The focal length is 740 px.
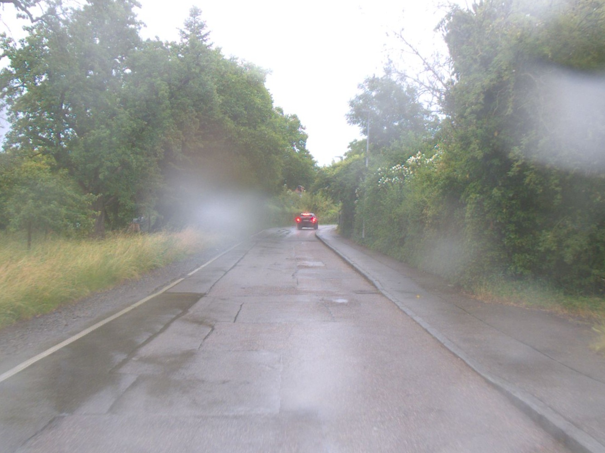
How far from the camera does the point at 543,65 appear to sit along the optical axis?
1362 cm

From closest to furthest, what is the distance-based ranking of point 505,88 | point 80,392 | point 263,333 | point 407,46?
point 80,392 < point 263,333 < point 505,88 < point 407,46

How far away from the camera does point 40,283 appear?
1208 cm

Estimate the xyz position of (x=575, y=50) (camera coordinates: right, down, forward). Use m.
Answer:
(4.60, -2.82, 12.39)

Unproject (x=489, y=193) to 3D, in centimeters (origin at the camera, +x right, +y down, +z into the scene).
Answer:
(374, -62, 1475)

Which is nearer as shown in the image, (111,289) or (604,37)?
(604,37)

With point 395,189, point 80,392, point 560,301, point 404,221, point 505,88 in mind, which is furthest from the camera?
point 395,189

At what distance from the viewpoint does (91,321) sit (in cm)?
1122

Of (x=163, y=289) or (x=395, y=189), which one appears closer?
(x=163, y=289)

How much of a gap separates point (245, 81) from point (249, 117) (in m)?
2.06

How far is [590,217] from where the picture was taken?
1374 cm

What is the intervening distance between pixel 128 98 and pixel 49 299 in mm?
16554

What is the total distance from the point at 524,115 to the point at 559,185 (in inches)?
65.2

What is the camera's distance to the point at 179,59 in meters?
27.9

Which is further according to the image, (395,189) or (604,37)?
(395,189)

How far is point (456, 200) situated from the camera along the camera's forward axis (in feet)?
54.3

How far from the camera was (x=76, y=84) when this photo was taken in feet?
83.7

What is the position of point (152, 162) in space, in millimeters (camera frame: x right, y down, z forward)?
(-6778, -2764, 33409)

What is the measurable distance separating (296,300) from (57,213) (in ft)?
39.3

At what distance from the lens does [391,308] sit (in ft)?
40.9

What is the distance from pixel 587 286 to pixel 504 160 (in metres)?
2.94

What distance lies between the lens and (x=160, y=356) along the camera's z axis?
829cm

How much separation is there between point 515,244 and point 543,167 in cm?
194
